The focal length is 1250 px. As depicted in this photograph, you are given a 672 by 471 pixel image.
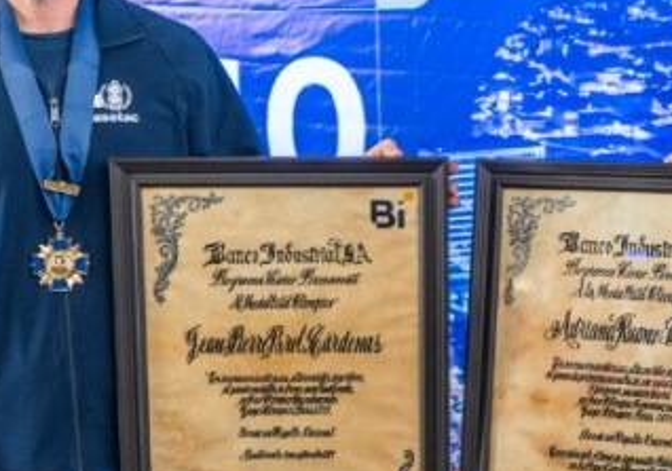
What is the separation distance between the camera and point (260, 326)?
1587 mm

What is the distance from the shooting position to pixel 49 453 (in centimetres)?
169

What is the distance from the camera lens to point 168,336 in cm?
160

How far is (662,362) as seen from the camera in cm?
144

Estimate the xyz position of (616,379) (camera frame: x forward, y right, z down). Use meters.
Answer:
(1.46, 0.33, 0.17)

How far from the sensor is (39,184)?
1.67 metres

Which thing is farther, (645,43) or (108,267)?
(645,43)

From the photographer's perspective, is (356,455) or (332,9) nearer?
(356,455)

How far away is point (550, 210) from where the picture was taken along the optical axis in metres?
1.49

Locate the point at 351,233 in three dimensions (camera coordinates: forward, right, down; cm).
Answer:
(156, 2, 0)

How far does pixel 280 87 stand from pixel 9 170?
213cm

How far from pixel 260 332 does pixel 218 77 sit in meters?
0.46

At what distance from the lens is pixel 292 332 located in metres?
1.58

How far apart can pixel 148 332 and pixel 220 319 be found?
0.09 metres

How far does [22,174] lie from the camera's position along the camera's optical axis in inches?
66.0

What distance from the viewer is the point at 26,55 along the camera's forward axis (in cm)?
171

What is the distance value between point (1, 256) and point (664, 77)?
209cm

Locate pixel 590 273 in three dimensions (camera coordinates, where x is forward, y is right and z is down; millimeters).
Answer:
(1475, 304, 46)

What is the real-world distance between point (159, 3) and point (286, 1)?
1.41ft

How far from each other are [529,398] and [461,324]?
6.48ft
